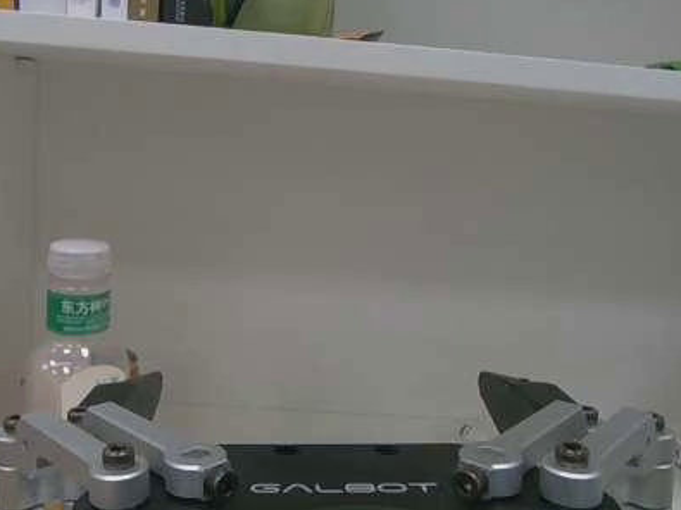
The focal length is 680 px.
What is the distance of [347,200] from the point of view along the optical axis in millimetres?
665

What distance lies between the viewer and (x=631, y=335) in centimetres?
73.0

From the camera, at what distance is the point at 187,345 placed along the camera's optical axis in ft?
2.221

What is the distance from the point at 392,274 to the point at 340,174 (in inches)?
4.46

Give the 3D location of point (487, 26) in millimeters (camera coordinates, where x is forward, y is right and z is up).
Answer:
(644, 137, 216)

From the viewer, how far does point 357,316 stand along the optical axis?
0.692 metres

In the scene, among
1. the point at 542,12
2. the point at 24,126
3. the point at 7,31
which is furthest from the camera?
the point at 542,12

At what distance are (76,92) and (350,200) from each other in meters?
0.279

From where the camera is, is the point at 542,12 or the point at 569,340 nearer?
the point at 542,12

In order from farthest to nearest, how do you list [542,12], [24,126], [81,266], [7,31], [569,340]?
[569,340] > [542,12] > [24,126] > [81,266] > [7,31]

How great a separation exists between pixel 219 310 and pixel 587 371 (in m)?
0.386

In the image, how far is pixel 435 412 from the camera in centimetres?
72.3

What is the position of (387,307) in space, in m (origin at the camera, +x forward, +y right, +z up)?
(0.693, 0.046, -0.052)

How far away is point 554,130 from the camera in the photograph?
674 mm

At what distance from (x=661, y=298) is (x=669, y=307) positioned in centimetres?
1.4

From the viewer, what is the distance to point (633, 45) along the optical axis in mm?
665

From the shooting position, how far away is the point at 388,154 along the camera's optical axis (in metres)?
0.660

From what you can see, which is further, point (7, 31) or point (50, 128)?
point (50, 128)

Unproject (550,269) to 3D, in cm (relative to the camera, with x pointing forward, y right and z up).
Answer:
(70.4, 21.1, -1.4)

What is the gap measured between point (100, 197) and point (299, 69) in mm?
305

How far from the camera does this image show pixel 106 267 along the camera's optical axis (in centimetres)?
44.1

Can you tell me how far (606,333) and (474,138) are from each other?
24.8 centimetres

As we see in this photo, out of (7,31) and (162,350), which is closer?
(7,31)
